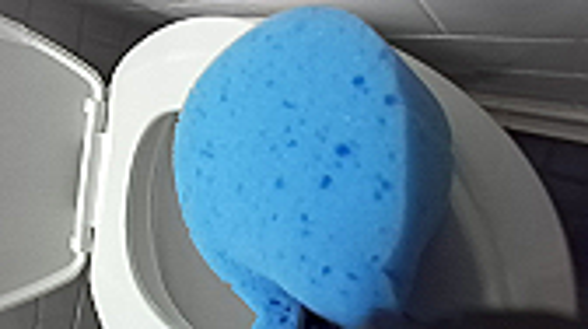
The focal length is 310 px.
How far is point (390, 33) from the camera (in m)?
0.26
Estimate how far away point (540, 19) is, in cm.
17.8
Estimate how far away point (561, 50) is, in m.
0.21
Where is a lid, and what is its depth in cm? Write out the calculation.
Location: (50, 89)
Edges: (50, 43), (50, 288)
Span in pixels = 288 − 43 = 245 px
Real span ≈ 31.0 cm
Depth = focal length × real span / span in pixels = 310 × 31.0 / 245 = 39.2 cm
